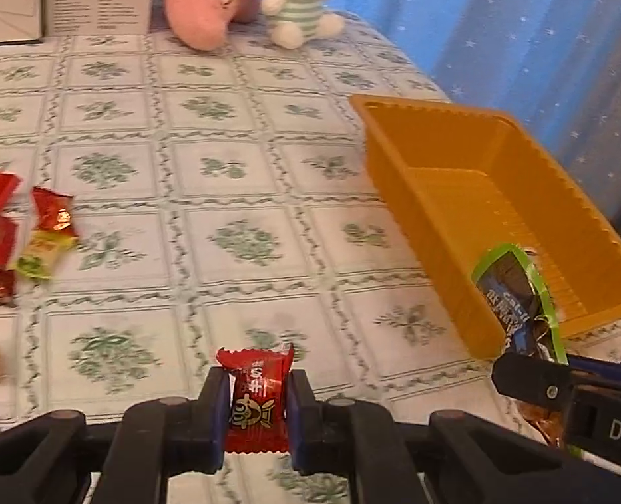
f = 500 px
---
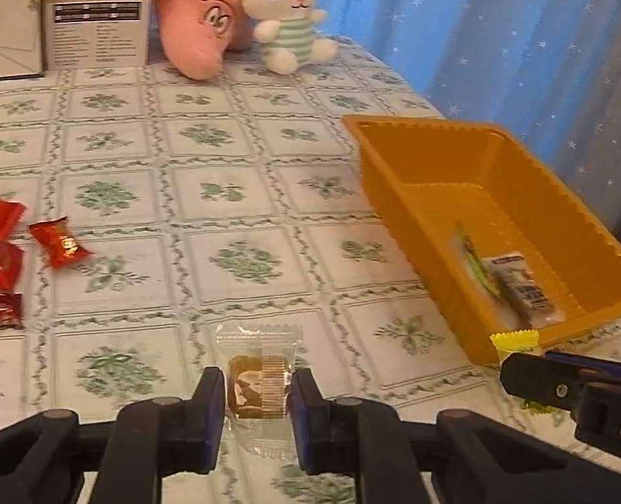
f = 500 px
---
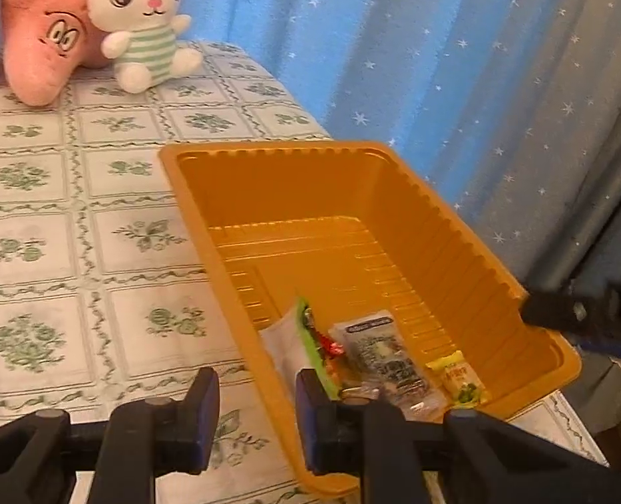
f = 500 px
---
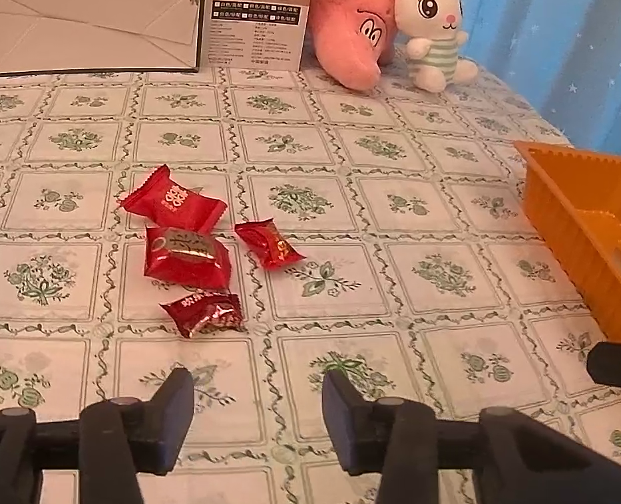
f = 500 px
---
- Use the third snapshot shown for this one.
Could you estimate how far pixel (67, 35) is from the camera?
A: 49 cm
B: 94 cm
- A
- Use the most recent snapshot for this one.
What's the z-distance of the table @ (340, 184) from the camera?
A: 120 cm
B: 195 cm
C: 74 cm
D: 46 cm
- D
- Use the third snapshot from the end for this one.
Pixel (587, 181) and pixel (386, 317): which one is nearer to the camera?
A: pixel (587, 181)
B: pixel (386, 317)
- B
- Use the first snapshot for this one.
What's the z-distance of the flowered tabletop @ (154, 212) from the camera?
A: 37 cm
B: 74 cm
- A
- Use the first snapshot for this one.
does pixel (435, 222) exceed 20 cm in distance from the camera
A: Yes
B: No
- A
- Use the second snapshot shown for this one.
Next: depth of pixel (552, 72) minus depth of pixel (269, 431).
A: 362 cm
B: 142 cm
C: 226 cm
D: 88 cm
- D
